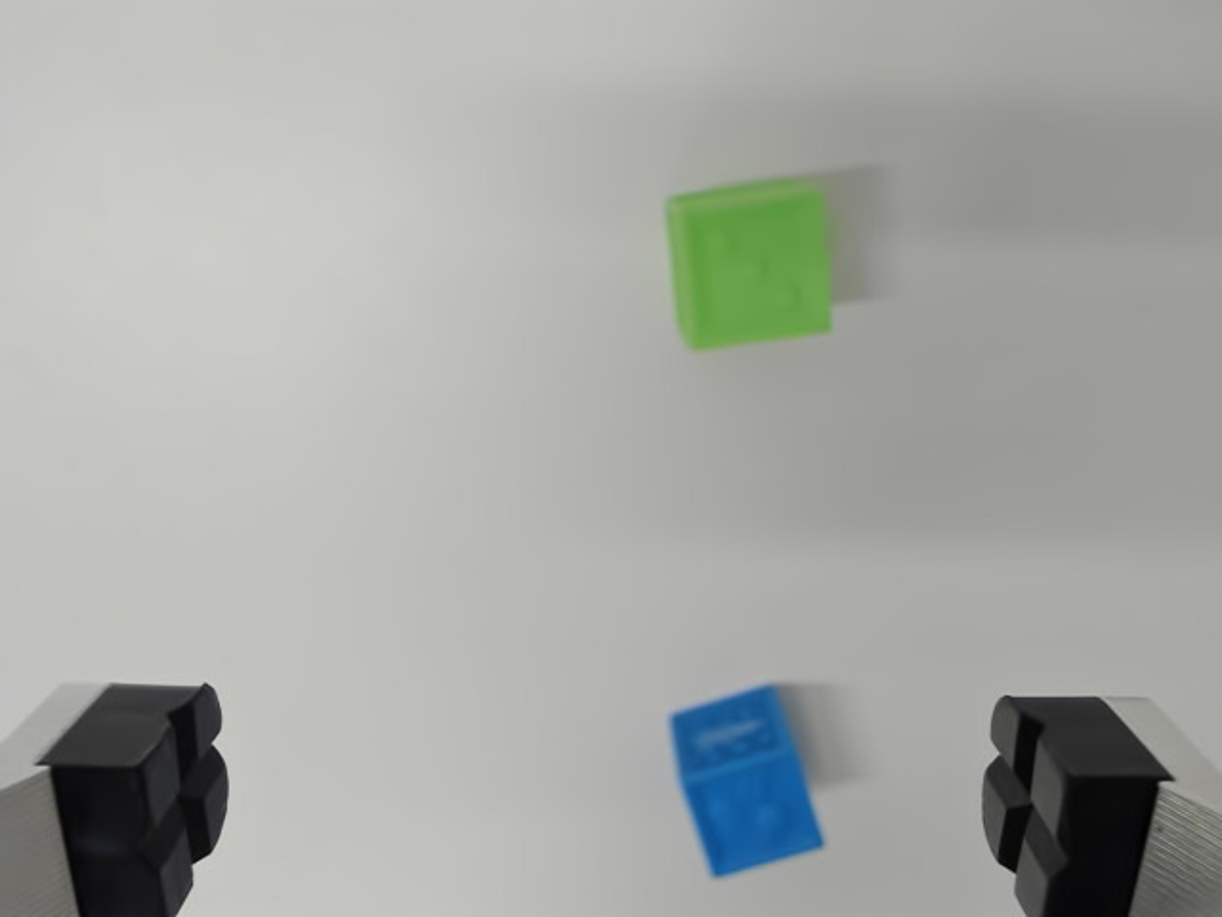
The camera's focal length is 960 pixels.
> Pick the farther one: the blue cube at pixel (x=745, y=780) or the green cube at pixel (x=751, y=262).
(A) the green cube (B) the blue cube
B
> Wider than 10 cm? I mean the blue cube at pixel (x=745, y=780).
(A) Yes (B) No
B
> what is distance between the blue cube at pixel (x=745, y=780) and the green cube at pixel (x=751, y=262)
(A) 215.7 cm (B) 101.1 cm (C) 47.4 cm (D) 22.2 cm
D
